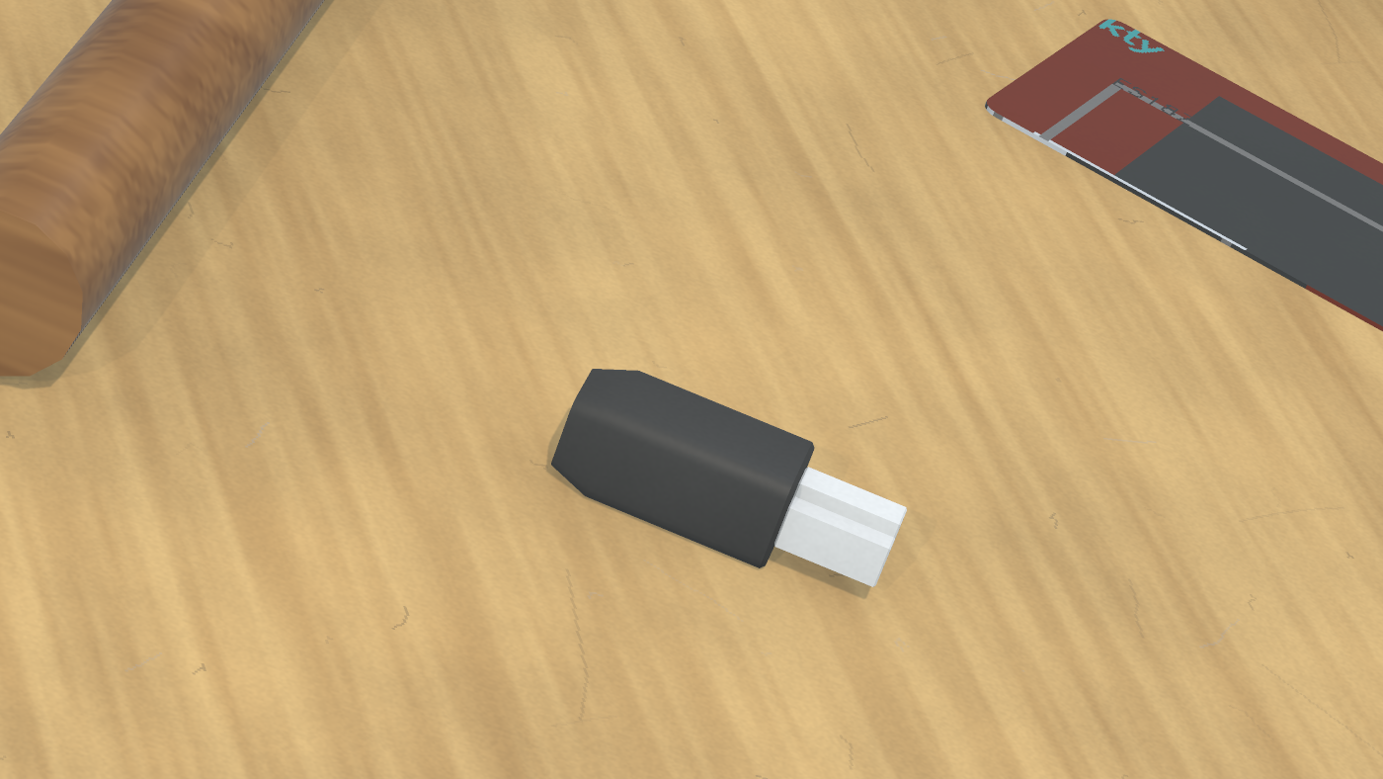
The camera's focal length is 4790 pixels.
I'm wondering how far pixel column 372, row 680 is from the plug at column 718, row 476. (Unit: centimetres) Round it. 7 cm.
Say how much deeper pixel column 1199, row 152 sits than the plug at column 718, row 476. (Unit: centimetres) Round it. 15 cm.
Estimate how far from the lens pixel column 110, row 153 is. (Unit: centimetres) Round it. 64 cm.
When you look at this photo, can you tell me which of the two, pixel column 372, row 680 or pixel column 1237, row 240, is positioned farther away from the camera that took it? Pixel column 1237, row 240.
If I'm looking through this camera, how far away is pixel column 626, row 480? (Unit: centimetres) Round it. 65 cm.
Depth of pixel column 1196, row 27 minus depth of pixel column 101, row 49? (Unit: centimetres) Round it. 18 cm.
